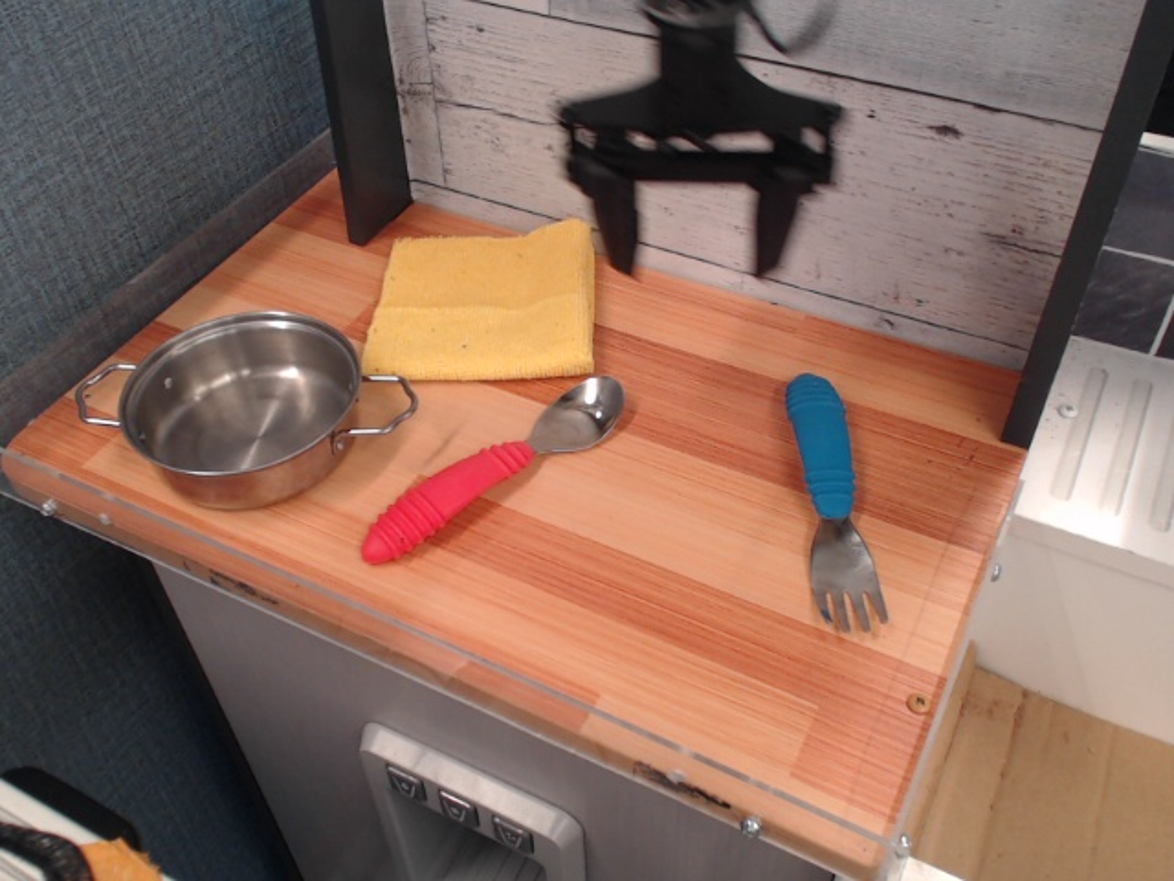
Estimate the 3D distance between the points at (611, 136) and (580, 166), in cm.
1.6
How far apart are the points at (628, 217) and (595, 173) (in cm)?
2.3
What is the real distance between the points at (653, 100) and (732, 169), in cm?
3.9
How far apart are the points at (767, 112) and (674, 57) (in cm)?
4.4
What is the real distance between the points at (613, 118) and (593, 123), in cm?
0.8
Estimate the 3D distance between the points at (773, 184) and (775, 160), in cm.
0.9
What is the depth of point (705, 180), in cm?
41.8
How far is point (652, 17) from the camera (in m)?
0.360
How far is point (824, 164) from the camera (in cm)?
40.6
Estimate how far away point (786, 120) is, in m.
0.393
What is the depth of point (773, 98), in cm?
40.2
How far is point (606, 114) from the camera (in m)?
0.403
